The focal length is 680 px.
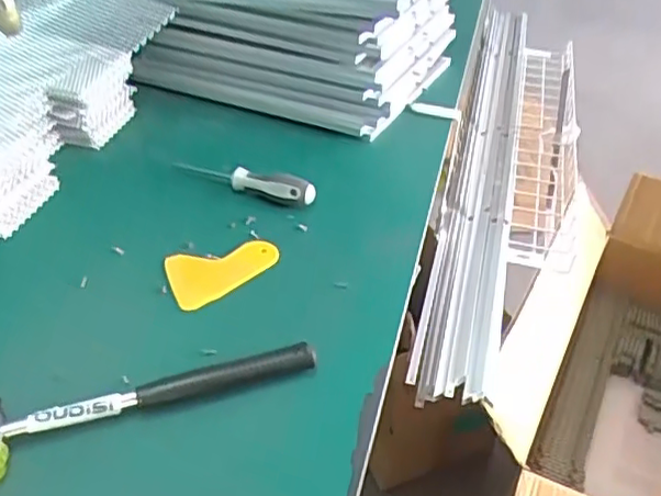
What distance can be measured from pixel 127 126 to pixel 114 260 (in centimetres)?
23.6

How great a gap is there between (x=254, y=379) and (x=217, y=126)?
1.268 feet

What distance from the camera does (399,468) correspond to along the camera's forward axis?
1.27m

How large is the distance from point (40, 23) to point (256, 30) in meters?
0.22

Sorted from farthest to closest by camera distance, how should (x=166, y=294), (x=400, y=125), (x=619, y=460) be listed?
(x=619, y=460)
(x=400, y=125)
(x=166, y=294)

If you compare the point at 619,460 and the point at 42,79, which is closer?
the point at 42,79

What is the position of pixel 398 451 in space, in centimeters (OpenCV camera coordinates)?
(12.3, 37.0, 124.3)

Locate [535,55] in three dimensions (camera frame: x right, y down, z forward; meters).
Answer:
(0.455, -0.428, 1.520)

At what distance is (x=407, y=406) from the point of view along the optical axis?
3.796 ft

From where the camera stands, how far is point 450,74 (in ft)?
3.28

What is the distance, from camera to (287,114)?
80.5 centimetres

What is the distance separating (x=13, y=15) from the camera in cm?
70.7

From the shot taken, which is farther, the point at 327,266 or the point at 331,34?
the point at 331,34

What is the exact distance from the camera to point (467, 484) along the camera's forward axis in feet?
4.43

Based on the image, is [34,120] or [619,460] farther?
[619,460]

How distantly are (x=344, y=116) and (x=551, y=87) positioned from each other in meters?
0.80

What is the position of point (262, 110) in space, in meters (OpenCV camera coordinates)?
(-0.080, -0.162, 0.806)

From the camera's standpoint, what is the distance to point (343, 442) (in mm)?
663

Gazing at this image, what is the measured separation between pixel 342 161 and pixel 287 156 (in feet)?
0.22

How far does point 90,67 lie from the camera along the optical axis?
735mm

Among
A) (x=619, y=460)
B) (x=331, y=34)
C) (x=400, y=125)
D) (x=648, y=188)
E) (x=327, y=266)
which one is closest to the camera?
(x=327, y=266)

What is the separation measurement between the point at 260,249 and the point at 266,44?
0.851ft

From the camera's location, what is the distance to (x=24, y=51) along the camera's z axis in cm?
72.2
